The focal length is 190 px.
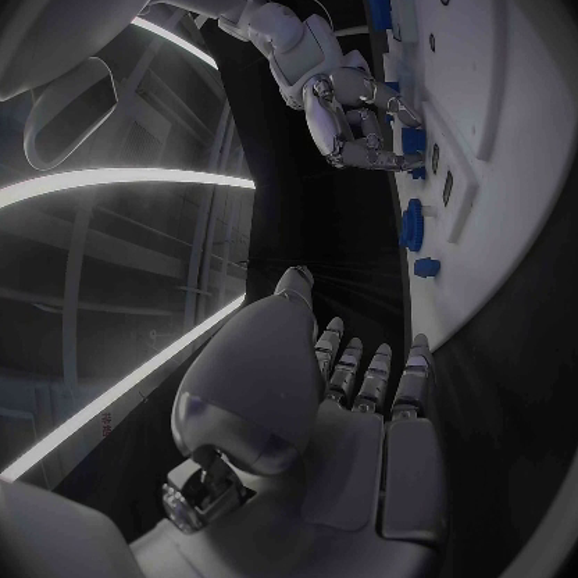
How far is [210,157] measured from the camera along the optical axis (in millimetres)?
2427

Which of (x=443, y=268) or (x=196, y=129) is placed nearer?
(x=443, y=268)

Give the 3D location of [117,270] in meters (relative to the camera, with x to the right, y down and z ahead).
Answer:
(-1.703, -0.139, 1.431)

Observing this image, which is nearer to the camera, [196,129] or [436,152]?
[436,152]

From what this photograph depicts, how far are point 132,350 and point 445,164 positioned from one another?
2.439 m

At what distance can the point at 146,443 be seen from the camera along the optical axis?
489mm

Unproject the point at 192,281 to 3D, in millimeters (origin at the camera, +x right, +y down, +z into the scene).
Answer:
(-1154, -70, 2113)

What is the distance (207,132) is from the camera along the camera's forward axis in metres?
2.345

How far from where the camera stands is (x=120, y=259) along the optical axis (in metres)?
1.428

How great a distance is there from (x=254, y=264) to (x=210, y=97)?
100.21 inches

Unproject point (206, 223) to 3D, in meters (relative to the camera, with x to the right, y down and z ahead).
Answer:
(-1.073, -0.685, 2.286)

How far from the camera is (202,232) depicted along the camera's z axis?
2.233m

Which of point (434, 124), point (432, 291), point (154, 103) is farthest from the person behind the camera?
point (154, 103)

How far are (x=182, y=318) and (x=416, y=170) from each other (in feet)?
8.345

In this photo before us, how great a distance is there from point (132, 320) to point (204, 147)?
214.2 cm

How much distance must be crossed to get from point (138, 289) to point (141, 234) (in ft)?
1.639

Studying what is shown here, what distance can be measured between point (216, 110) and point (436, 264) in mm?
3443

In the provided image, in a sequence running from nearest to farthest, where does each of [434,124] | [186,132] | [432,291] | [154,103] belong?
1. [434,124]
2. [432,291]
3. [154,103]
4. [186,132]

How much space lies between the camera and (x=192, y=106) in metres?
1.986

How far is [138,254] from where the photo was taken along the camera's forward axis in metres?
1.597

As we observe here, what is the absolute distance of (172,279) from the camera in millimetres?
2038

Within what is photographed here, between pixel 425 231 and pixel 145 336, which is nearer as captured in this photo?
pixel 425 231

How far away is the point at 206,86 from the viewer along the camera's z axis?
2095 millimetres
